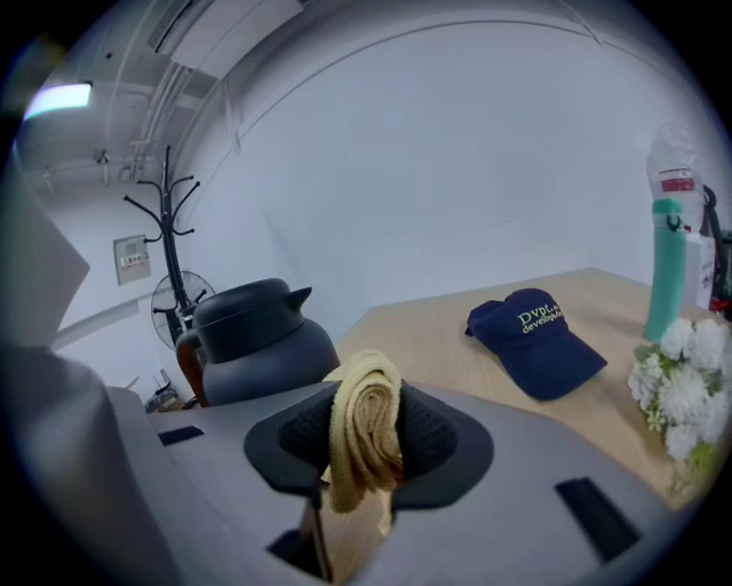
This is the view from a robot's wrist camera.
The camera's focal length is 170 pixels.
Query: how far behind the spot at column 372, row 435, depth-wise, is the spot at column 444, row 361? Use centimeters. Number only.
Result: 20.7
Query: Looking at this photo, what's the depth of the rolled yellow cloth seen at column 363, row 436? Use centimeters. Number only.
Result: 8.7
Query: Report the point-to-point distance between the spot at column 444, row 361 and the rolled yellow cloth seen at column 363, row 436. Use centimeters. Number only.
Result: 26.0
Query: For this image, is the spot at column 415, row 390 less than 6 centimetres away from the camera? Write 1 for yes and 0 for no.
Result: 0
Query: Please tell me whether the spot at column 427, row 164 or the spot at column 327, row 287 is farther from the camera.
Result: spot at column 327, row 287
Query: How far does the camera sit from the spot at column 381, row 271? Use centimeters. Number only.
Result: 79.4
